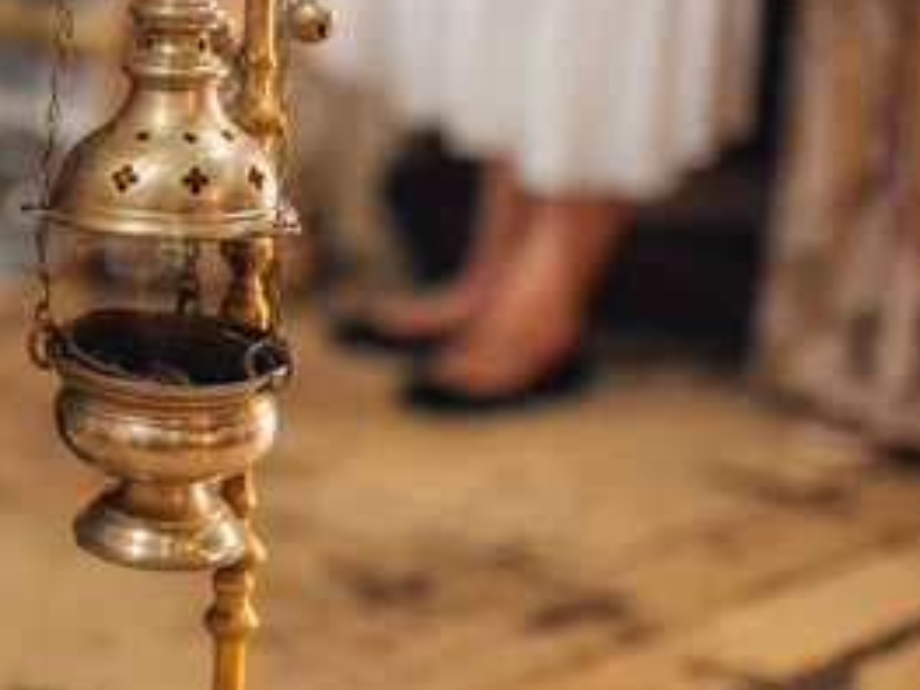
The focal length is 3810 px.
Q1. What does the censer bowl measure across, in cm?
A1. That'd be about 11 centimeters.

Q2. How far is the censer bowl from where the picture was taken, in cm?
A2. About 156 centimeters from the camera.

